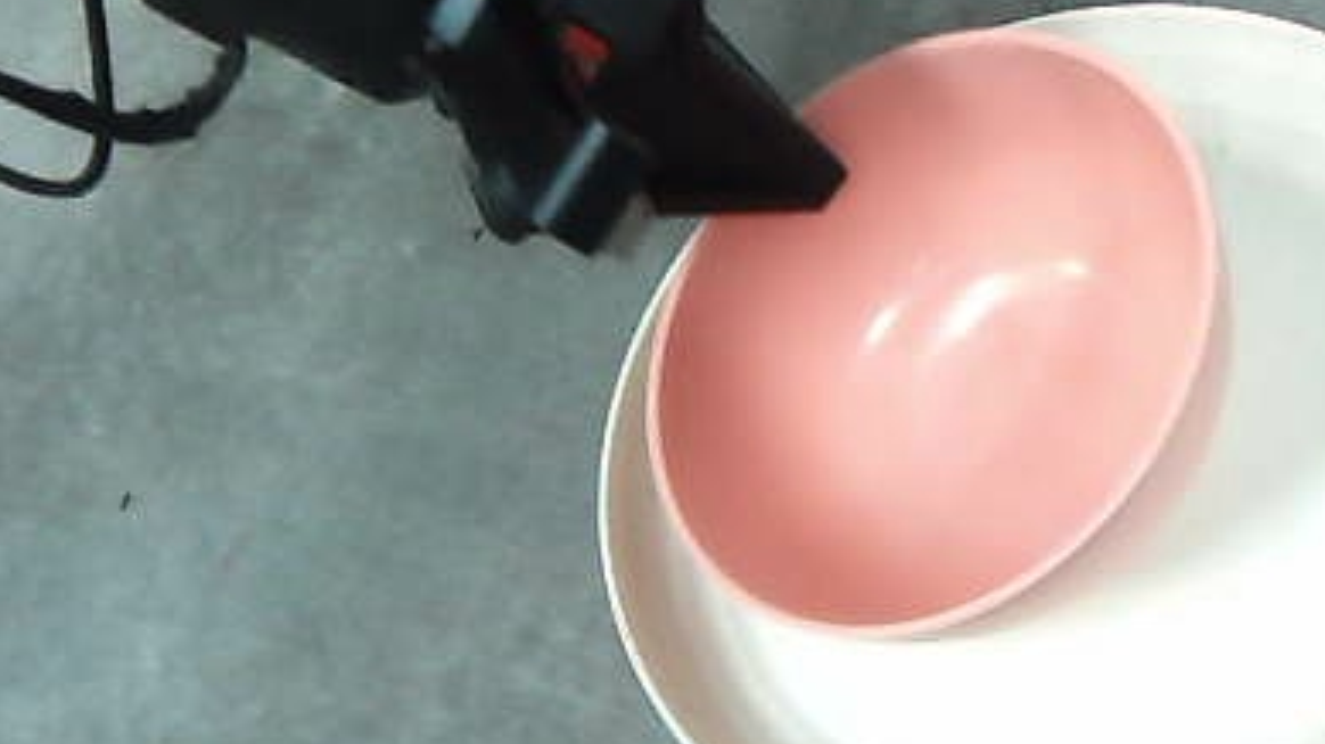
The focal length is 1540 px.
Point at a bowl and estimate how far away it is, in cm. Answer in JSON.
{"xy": [920, 380], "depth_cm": 33.9}
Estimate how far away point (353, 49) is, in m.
0.266
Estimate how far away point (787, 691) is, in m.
0.327
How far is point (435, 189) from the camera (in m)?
0.421
